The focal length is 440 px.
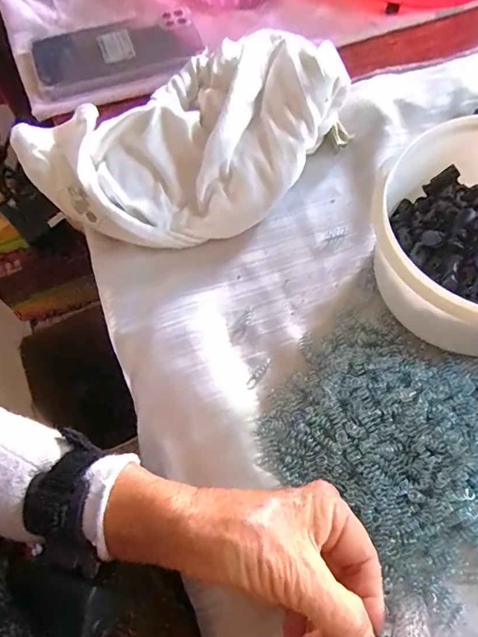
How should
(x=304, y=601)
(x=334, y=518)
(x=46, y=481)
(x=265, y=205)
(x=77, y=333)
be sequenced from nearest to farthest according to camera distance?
(x=304, y=601) < (x=334, y=518) < (x=46, y=481) < (x=265, y=205) < (x=77, y=333)

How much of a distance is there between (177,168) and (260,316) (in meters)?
0.14

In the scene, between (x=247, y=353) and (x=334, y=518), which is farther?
(x=247, y=353)

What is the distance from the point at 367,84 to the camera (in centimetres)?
44.1

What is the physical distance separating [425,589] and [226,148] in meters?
0.34

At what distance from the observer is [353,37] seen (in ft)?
1.63

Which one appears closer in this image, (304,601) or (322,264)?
(304,601)

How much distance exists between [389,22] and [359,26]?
0.03 m

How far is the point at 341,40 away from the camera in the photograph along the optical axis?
0.50 metres

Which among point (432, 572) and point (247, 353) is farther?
point (247, 353)

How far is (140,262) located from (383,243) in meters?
0.20

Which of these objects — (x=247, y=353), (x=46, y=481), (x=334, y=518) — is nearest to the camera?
(x=334, y=518)

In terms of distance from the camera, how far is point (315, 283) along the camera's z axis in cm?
35.7

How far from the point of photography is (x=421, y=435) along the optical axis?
26.9cm

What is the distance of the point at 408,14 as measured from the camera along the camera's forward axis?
0.50 meters

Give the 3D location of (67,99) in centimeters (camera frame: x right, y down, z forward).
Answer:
(-16.8, -21.2, 49.3)

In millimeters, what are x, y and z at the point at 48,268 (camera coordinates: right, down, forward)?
(-304, -72, 759)

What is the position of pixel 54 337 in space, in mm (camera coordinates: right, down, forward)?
(-319, 40, 802)

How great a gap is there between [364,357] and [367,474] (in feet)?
0.28

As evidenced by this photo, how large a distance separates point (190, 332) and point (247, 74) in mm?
215

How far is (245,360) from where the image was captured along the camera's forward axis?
1.086 feet

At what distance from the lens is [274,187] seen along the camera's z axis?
374 mm

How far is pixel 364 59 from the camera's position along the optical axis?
0.48 m
